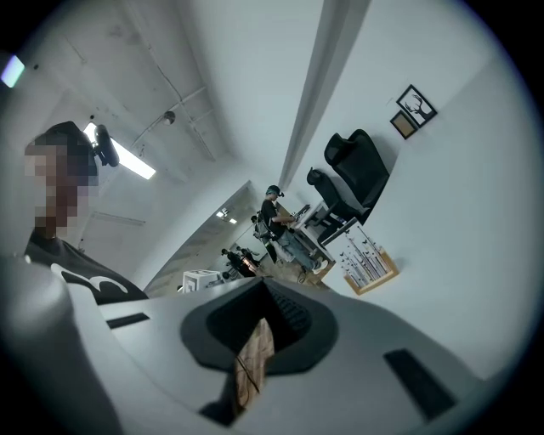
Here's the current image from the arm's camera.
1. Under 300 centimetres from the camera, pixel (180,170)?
Yes
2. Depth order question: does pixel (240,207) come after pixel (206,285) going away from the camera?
Yes
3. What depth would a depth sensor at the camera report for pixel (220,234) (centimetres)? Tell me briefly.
The estimated depth of pixel (220,234) from the camera is 376 centimetres.
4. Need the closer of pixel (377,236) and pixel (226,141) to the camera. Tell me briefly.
Of pixel (377,236) and pixel (226,141), the lower depth value goes to pixel (377,236).
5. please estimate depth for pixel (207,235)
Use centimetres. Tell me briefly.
Looking through the camera, pixel (207,235) is about 373 centimetres away.
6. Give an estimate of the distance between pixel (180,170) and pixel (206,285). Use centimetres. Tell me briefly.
The estimated distance from pixel (206,285) to pixel (180,170) is 267 centimetres.
